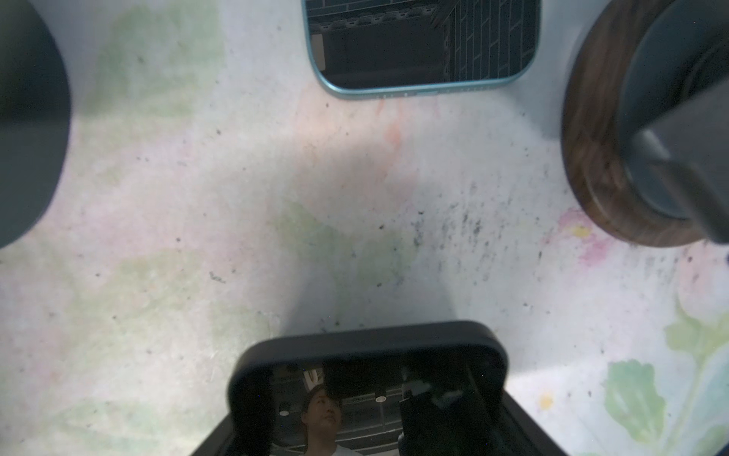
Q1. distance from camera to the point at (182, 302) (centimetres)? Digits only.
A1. 8.9

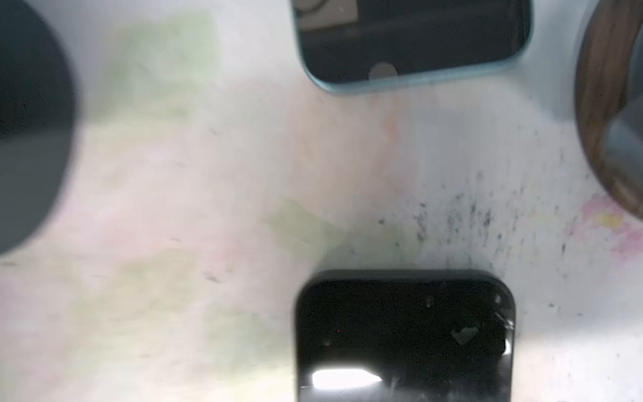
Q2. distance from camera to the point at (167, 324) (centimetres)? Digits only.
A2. 13.4

